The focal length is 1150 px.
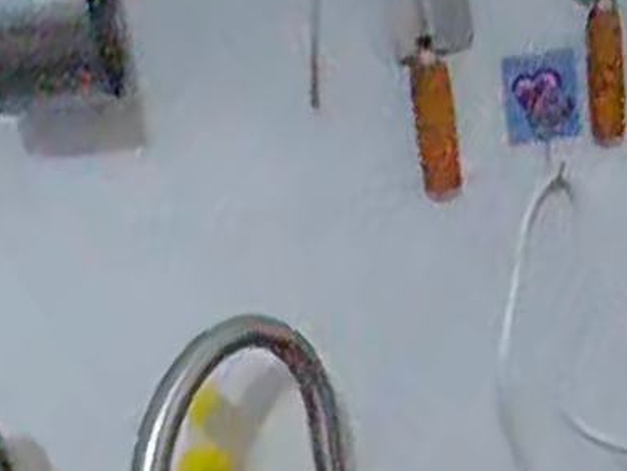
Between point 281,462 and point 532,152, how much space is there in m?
0.287

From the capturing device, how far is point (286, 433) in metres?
0.783

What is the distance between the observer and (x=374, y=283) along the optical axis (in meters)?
0.930

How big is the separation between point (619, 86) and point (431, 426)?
1.123ft

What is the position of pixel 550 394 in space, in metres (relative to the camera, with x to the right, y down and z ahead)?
(0.191, 0.128, 0.923)

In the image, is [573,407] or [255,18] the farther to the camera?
[573,407]

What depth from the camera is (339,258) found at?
0.936 meters

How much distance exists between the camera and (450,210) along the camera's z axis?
0.870m

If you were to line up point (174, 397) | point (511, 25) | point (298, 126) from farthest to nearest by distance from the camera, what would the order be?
1. point (298, 126)
2. point (511, 25)
3. point (174, 397)

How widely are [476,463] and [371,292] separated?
18.9 centimetres

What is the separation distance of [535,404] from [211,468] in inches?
10.96

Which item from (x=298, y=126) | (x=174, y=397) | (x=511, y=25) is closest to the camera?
(x=174, y=397)

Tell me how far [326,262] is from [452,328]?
0.379ft

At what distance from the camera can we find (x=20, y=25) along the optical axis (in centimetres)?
69.5

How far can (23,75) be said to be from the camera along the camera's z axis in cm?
71.4

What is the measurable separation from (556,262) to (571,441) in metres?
0.172

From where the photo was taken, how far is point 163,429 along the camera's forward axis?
0.642 m

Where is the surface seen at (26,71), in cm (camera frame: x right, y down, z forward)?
(-17.4, -10.0, 71.3)

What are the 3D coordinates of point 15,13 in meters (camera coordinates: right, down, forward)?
(-0.175, -0.131, 0.690)

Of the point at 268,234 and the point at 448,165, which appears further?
the point at 268,234

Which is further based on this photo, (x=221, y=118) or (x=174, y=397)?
(x=221, y=118)

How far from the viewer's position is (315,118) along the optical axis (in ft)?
2.815

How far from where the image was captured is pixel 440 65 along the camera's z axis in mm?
816
